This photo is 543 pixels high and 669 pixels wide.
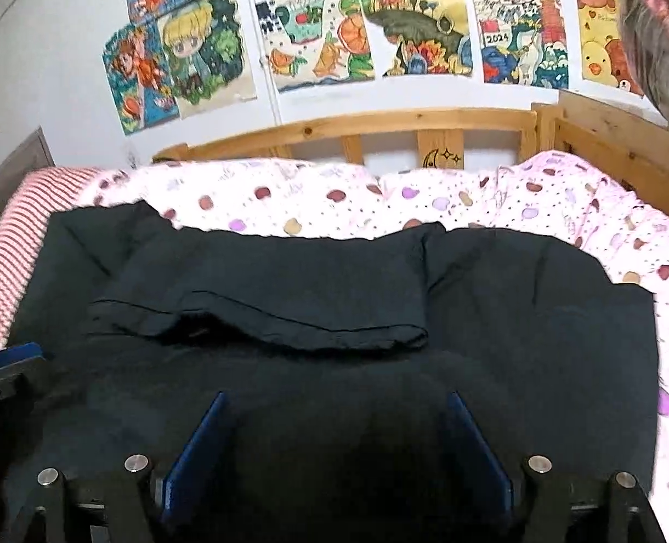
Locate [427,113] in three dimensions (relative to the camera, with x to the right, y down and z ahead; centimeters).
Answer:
(23.1, -40.0, 76.2)

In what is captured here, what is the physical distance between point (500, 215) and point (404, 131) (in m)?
0.628

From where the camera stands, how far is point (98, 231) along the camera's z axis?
247 mm

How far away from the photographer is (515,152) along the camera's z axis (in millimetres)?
796

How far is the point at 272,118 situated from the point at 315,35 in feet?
0.881

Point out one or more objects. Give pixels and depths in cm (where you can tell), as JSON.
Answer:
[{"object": "coat", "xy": [333, 320]}, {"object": "pink quilt", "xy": [442, 194], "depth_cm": 30.5}, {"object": "striped sheet", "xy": [20, 221]}]

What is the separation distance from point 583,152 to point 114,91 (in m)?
1.357

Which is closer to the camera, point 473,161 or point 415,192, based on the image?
point 415,192

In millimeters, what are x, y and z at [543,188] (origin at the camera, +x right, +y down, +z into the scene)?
(201, -86, 277)

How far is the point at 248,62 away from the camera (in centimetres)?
78.3

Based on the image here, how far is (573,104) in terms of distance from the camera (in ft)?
1.932

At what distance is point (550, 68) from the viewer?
648 millimetres

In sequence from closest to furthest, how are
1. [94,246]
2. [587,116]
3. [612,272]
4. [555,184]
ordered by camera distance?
[612,272]
[94,246]
[555,184]
[587,116]

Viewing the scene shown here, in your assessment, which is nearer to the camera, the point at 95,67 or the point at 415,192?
the point at 415,192

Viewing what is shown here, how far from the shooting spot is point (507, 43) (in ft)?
2.103

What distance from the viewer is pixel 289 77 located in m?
0.802

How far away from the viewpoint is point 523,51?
64.2 centimetres

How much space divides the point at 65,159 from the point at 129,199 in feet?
3.788
